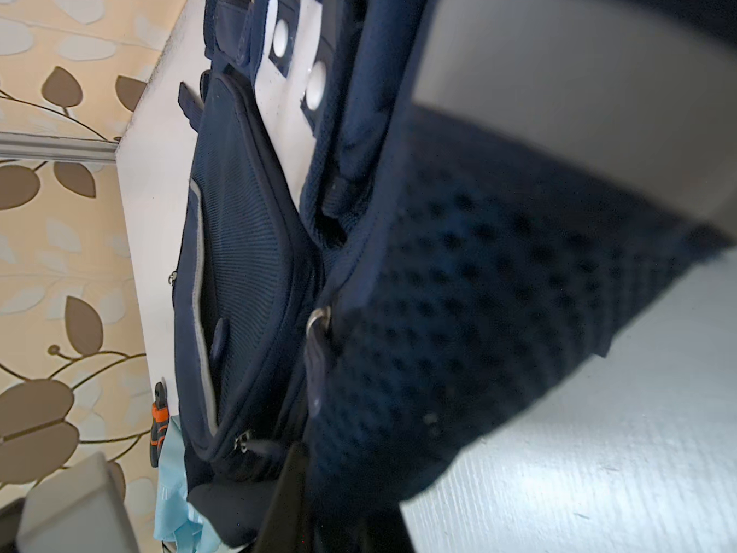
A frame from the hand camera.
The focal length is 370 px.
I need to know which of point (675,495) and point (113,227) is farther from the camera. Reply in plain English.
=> Point (113,227) is deeper.
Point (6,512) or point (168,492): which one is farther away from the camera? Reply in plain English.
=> Farther: point (168,492)
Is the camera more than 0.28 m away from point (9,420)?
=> yes
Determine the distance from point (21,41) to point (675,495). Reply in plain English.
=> approx 0.731 m
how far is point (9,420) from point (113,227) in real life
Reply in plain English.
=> Roughly 0.364 m in a straight line.
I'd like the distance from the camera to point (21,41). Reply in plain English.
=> That's 0.418 m.
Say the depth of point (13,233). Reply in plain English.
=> I'd say 0.600 m.
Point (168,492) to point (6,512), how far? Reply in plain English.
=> ~0.436 m
